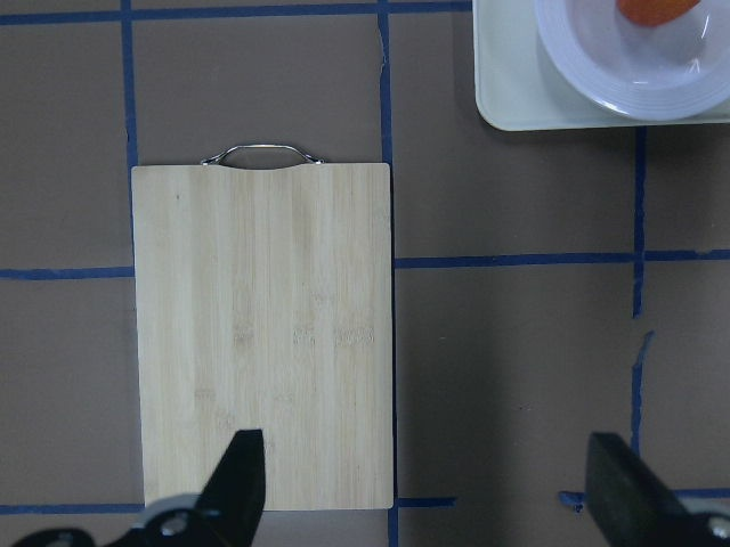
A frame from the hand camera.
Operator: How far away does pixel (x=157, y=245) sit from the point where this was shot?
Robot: Around 19.6 in
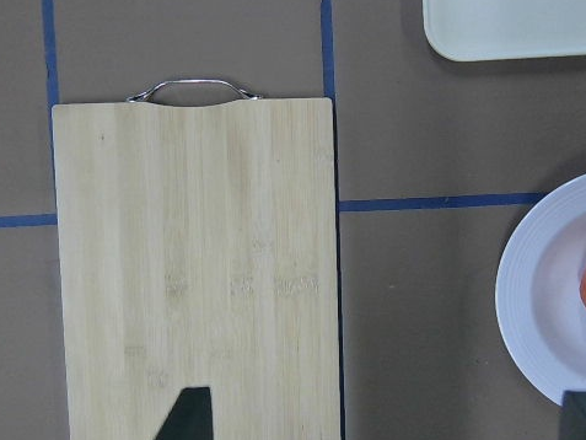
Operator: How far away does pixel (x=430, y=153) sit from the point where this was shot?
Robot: Around 19.6 in
